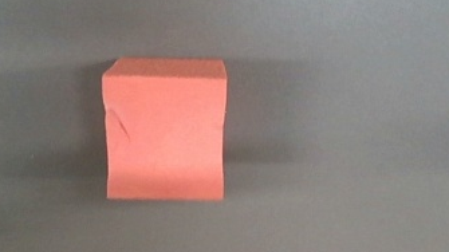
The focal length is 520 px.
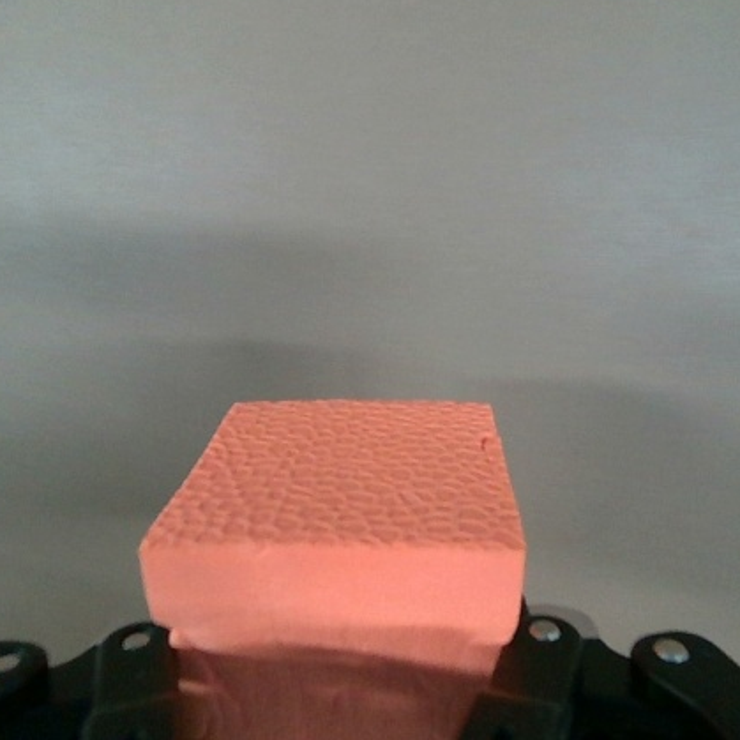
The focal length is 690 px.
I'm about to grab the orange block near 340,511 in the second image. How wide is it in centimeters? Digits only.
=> 6.3
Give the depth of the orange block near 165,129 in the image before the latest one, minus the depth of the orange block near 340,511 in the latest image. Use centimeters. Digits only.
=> 14.7
